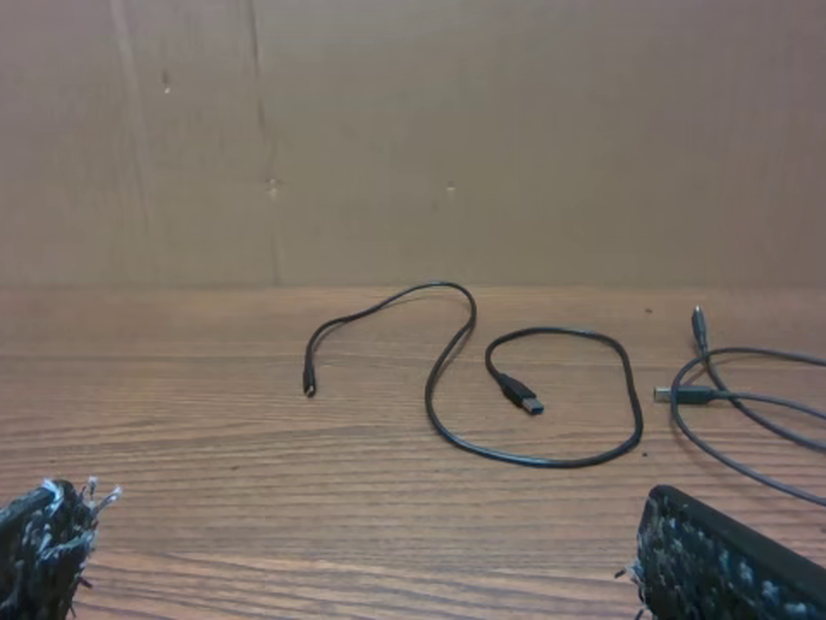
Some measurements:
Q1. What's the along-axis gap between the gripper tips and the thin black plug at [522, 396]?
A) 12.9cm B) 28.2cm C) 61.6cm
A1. B)

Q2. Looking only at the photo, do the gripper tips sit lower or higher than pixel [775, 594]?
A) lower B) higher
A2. B)

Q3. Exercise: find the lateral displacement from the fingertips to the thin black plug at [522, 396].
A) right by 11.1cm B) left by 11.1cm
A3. A)

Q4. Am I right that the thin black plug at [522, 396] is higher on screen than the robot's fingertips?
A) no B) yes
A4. B)

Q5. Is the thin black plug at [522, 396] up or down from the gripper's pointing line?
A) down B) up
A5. A)

